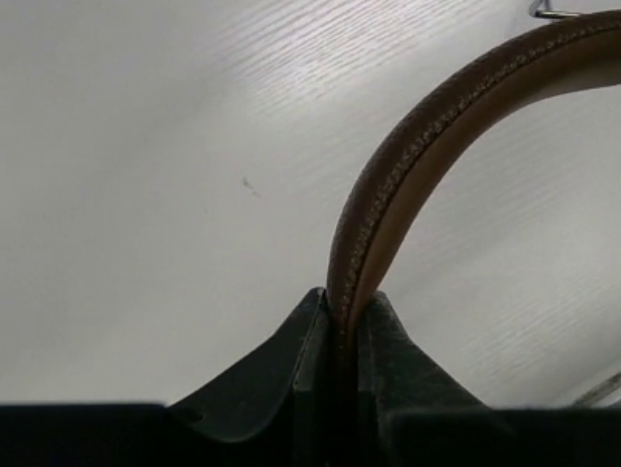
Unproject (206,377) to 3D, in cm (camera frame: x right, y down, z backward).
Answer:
(-5.6, 7.8, -33.7)

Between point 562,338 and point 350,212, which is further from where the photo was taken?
point 562,338

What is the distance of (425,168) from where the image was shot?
122mm

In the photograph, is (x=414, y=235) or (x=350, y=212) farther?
(x=414, y=235)

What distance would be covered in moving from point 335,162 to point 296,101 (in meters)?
0.040

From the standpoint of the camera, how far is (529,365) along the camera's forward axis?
333 millimetres

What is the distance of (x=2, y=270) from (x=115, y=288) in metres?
0.060

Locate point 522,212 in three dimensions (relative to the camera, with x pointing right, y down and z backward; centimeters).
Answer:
(12.0, -1.2, -33.5)

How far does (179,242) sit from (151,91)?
0.083 meters

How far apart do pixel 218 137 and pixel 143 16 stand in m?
0.077

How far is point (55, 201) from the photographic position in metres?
0.338

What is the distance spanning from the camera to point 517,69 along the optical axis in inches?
4.72

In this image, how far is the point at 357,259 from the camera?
0.124 metres

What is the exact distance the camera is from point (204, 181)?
33.8cm

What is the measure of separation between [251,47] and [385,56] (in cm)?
7.4

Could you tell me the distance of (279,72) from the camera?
0.338m

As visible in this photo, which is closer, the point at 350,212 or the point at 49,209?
the point at 350,212

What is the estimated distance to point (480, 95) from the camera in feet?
0.393

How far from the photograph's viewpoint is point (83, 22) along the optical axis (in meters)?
0.339

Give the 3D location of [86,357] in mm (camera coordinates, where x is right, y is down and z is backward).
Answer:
(-119, 66, -337)

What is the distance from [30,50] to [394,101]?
0.197 m
